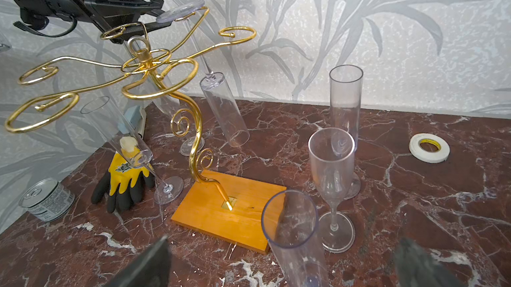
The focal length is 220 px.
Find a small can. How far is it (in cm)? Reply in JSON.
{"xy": [46, 200], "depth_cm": 50.5}
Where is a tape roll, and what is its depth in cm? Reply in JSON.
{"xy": [431, 157], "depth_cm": 46.3}
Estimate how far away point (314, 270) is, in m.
0.198
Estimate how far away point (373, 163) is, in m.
0.488
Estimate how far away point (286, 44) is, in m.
0.638
